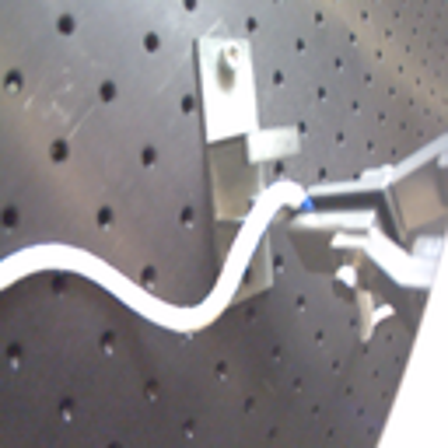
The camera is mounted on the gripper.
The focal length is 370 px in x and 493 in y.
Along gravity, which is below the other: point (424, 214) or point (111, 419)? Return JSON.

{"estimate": "point (111, 419)"}

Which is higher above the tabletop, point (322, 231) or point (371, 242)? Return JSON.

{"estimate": "point (371, 242)"}

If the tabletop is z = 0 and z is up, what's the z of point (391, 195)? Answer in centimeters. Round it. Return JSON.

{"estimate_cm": 7}

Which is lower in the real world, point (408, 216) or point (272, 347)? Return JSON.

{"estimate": "point (272, 347)"}

